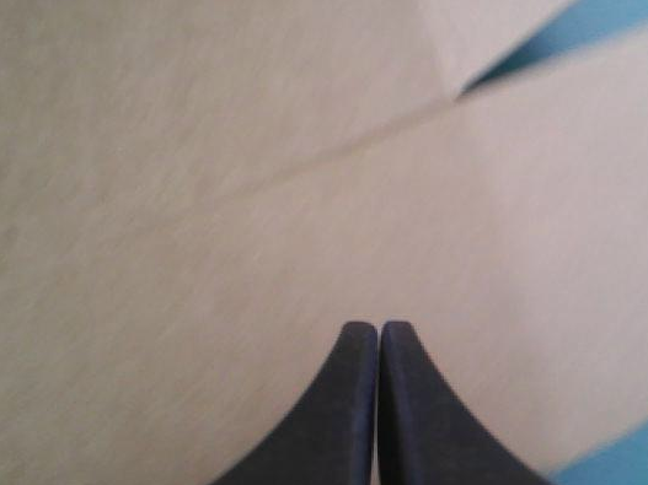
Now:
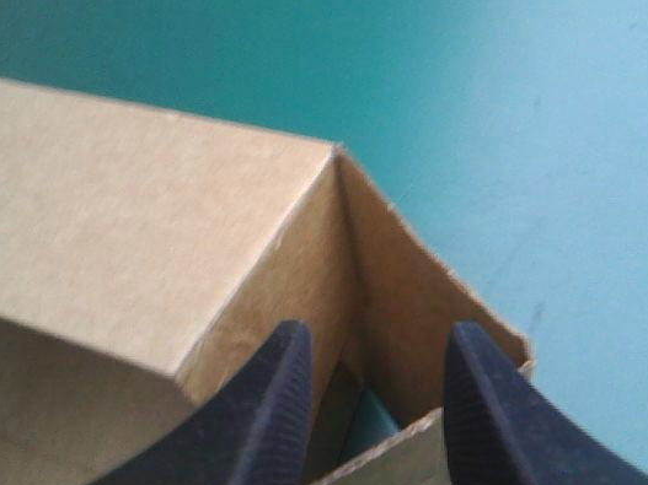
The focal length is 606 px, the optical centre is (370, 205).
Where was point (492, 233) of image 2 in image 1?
out of view
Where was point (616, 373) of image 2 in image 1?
out of view
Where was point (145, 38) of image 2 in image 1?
out of view
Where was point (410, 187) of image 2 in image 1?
out of view
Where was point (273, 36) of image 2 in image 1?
out of view
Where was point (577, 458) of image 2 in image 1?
on the gripper
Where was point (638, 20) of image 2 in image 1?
out of view
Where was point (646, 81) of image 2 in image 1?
out of view
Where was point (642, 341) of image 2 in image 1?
out of view
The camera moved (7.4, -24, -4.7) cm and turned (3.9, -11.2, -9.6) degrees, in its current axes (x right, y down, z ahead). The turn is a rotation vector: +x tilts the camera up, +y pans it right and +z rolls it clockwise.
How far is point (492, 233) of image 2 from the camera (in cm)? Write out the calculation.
Match in image 1: out of view, so can't triangulate
Estimated depth ≈ 37.9 cm
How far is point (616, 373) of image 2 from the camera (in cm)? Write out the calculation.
Match in image 1: out of view, so can't triangulate
Estimated depth ≈ 33.4 cm
